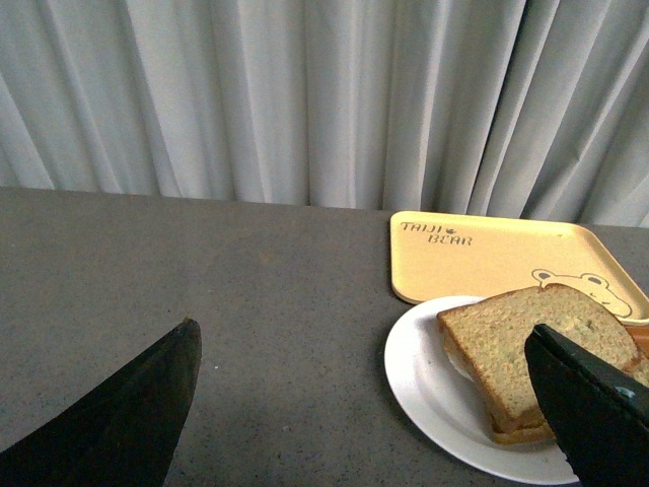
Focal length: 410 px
The displacement from the fingertips to the plate located at (x=440, y=400) in the end-effector frame is 0.10 m to the right, 0.23 m down and 0.17 m forward.
